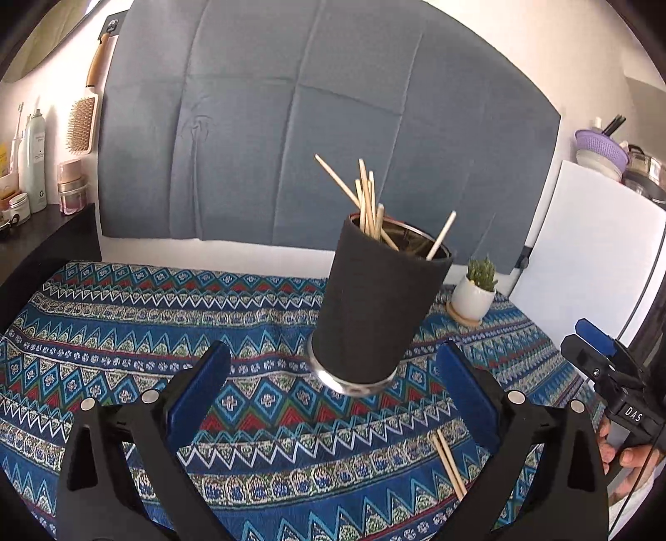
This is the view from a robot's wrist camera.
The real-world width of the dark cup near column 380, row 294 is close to 9 centimetres.
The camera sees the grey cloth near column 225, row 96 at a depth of 32 centimetres.
